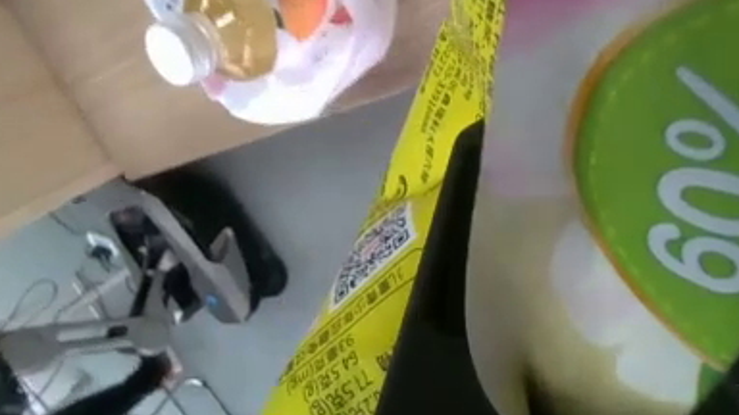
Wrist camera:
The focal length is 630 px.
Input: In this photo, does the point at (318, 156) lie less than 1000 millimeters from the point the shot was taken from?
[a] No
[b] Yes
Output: [a] No
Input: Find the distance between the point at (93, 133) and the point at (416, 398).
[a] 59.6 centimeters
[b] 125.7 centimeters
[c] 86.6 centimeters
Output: [c] 86.6 centimeters
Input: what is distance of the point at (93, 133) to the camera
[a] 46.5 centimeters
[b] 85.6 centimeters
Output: [b] 85.6 centimeters
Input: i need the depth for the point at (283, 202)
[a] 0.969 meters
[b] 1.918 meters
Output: [b] 1.918 meters
